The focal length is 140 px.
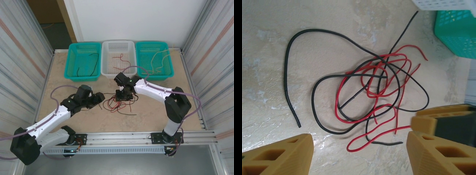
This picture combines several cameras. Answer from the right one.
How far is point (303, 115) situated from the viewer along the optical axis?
17.7cm

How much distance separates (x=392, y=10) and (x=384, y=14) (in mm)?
25

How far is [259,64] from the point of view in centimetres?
14.4

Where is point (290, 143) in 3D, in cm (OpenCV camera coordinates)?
(-3.7, 3.1, 7.8)

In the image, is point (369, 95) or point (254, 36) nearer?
point (254, 36)

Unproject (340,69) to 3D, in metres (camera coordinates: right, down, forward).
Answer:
(-0.024, -0.024, 0.205)

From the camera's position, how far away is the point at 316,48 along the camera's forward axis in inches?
7.06

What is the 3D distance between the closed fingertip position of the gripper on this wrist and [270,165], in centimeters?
5.1

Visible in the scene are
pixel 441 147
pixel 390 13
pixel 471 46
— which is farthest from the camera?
pixel 471 46

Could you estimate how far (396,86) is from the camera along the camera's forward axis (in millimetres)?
291

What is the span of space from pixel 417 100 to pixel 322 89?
0.255 meters

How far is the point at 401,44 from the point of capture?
29.0 cm

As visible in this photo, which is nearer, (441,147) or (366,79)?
(441,147)

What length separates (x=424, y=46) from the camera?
1.141ft

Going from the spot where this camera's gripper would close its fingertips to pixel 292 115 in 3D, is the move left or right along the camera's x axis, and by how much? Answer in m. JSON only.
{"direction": "left", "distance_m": 0.079}

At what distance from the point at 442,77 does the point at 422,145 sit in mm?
432

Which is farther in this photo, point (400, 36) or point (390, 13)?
point (400, 36)

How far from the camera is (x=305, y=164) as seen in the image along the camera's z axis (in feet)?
0.272

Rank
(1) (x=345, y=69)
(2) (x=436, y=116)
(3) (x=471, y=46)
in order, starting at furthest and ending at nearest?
(3) (x=471, y=46), (1) (x=345, y=69), (2) (x=436, y=116)

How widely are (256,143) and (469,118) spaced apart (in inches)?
8.36

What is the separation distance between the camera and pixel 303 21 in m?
0.166

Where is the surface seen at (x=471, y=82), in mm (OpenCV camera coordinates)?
(520, -20, 645)

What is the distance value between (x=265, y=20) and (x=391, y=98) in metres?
0.233

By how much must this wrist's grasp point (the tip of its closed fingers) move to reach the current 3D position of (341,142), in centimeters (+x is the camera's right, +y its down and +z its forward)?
(-2.6, 5.1, 12.4)

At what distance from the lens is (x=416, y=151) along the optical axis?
0.263 ft

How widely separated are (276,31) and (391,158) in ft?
1.010

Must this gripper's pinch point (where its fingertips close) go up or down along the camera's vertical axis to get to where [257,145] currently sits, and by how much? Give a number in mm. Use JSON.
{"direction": "down", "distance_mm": 30}
